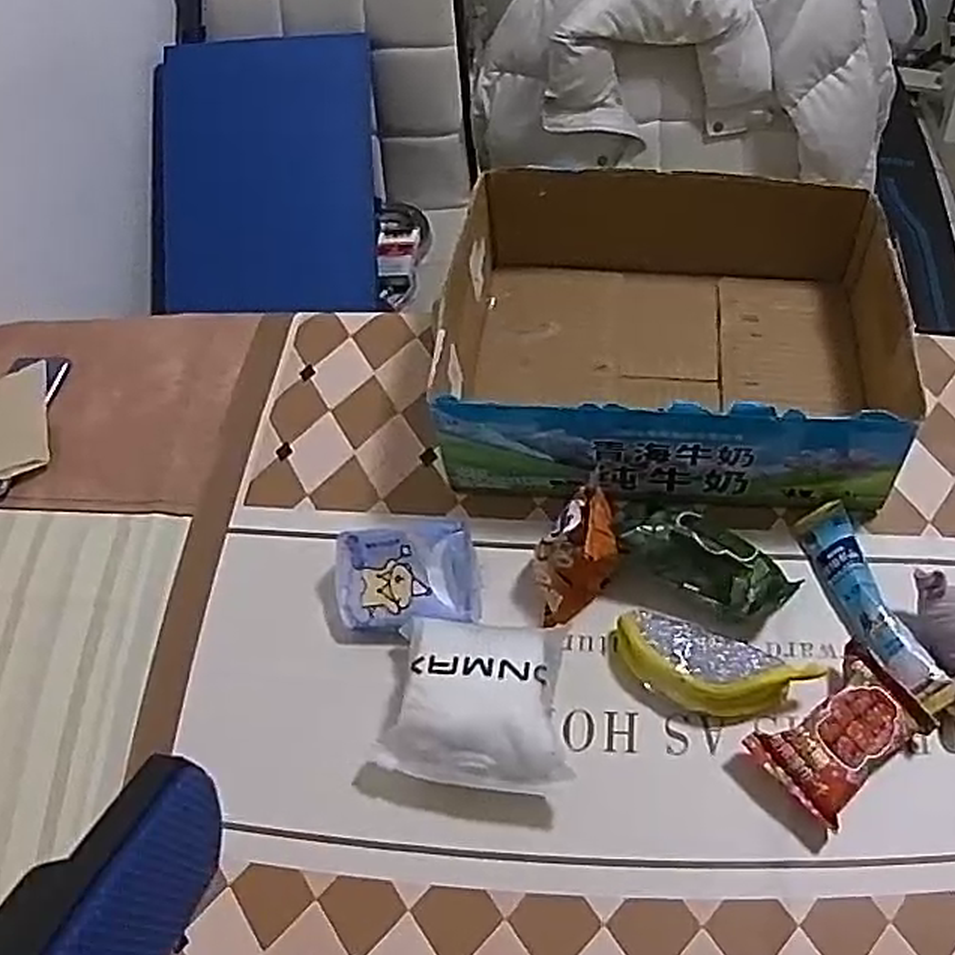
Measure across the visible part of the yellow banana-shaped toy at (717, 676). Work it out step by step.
Real size ≈ 11.7 cm
Opposite edges: (611, 646), (788, 697)
Size in the image = √((788 - 611)² + (697 - 646)²) = 184 px
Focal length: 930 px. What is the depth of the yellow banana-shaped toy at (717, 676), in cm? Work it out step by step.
Distance = focal length · real size / size in the image = 930 · 11.7 / 184 = 59.1 cm
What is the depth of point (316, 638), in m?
0.597
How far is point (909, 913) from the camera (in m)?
0.497
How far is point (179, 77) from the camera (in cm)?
102.0
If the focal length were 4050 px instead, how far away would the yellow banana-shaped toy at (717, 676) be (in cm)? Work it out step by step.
Distance = focal length · real size / size in the image = 4050 · 11.7 / 184 = 257.5 cm
